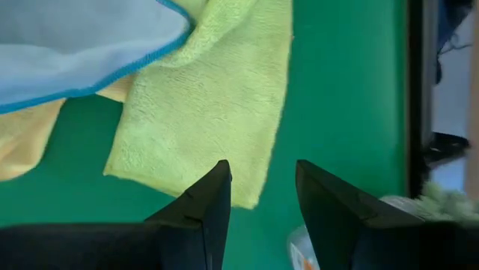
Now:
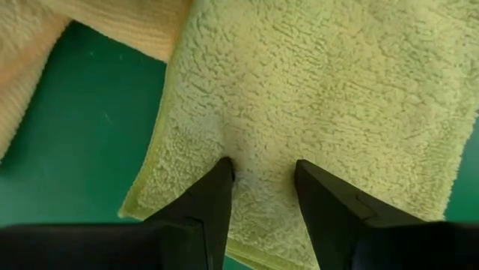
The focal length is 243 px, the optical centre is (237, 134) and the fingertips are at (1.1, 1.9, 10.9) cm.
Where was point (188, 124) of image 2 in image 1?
[134, 129]
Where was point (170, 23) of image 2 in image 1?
[124, 84]
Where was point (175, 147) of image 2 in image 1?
[128, 140]
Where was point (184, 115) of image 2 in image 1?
[132, 125]
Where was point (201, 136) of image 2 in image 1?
[141, 134]
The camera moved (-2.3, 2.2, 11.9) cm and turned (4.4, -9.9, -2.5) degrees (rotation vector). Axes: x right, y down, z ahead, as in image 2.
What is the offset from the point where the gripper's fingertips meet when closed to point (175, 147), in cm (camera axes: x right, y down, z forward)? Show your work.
In image 1: (128, 140)
Lens distortion: small
Corrected for the turn = (128, 140) rotated by (-4.4, 9.9, 2.5) degrees = (174, 154)
Parallax in y = 154 - 147 = 7 px, too small to triangulate
Estimated depth ≈ 10.1 cm
Right of the camera = (x - centre x) · depth / focal length = (175 - 237) · 10.1 / 243 = -2.6 cm
Down from the camera = (y - centre y) · depth / focal length = (147 - 134) · 10.1 / 243 = 0.5 cm
From the fingertips = (right, down, depth) - fingertips = (-2.6, 0.5, 10.1) - (1.1, 1.9, 10.9) = (-3.7, -1.4, -0.8) cm
Between the fingers? maybe
